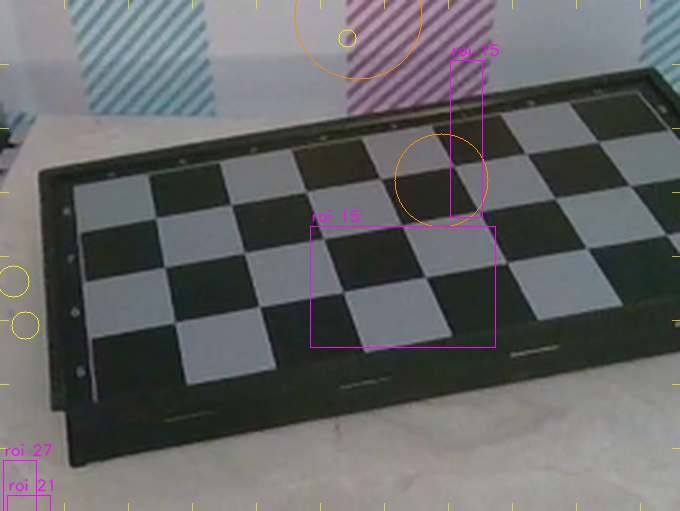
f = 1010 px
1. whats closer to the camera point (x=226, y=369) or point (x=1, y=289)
point (x=226, y=369)
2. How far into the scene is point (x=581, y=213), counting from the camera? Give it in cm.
51.4 cm
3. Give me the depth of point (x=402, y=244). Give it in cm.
50.0 cm
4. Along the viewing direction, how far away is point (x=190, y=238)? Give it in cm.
50.7 cm
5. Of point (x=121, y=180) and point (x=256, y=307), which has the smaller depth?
point (x=256, y=307)
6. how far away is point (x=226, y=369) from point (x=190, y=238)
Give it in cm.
9.4 cm
